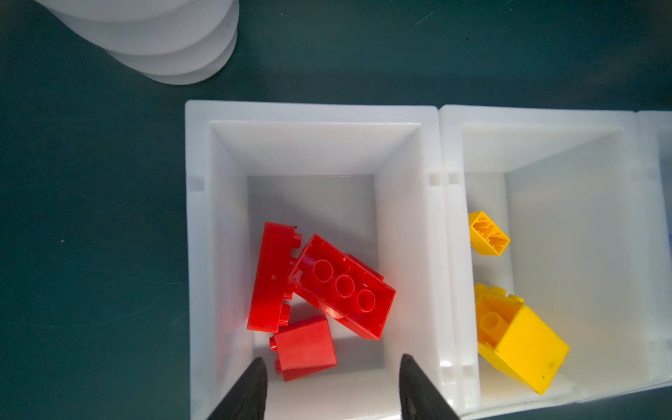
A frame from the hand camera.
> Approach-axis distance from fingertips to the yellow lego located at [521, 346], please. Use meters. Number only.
0.027
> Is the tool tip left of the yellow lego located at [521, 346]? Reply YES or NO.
YES
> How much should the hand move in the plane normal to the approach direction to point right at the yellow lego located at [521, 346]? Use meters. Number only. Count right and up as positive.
[0.108, -0.025]
